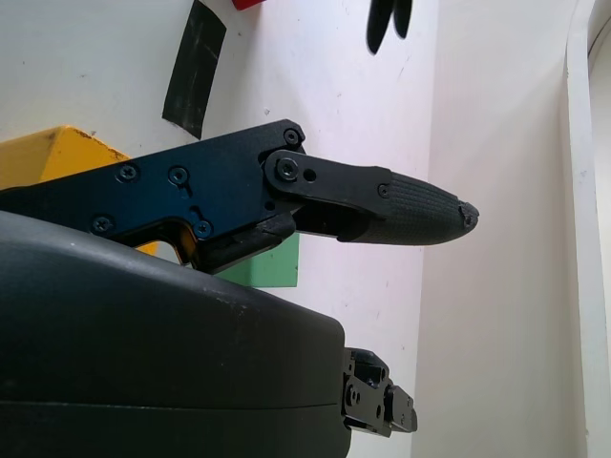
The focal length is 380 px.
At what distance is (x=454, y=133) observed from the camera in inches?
36.65

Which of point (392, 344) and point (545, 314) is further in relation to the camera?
point (545, 314)

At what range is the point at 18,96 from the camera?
5.78 inches

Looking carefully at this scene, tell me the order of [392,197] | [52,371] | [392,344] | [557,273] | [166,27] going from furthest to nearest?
1. [557,273]
2. [392,344]
3. [166,27]
4. [392,197]
5. [52,371]

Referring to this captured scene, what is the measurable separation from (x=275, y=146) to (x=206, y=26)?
0.189 metres

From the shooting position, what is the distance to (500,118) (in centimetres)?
89.0

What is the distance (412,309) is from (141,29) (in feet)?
1.881

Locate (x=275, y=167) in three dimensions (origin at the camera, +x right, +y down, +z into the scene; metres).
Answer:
(-0.009, -0.014, 0.086)

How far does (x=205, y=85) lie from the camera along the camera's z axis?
0.233 meters

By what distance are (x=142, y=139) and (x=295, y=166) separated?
0.457ft

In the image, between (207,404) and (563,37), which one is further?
(563,37)

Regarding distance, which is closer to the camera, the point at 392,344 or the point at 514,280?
the point at 392,344

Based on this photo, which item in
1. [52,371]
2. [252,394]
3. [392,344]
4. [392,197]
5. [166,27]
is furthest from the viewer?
[392,344]

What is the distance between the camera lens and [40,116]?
153mm

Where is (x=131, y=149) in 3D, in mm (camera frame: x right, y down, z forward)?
(-92, -41, 189)

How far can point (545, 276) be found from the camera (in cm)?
80.7

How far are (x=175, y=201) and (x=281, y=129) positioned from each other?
0.104 ft

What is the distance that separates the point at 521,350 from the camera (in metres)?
0.812

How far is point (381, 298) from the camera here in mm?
508

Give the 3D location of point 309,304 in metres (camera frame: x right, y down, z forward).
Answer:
(-0.004, 0.068, 0.341)

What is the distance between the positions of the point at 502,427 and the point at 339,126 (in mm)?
783

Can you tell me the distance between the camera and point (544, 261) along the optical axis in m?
0.811

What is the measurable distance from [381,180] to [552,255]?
871 mm
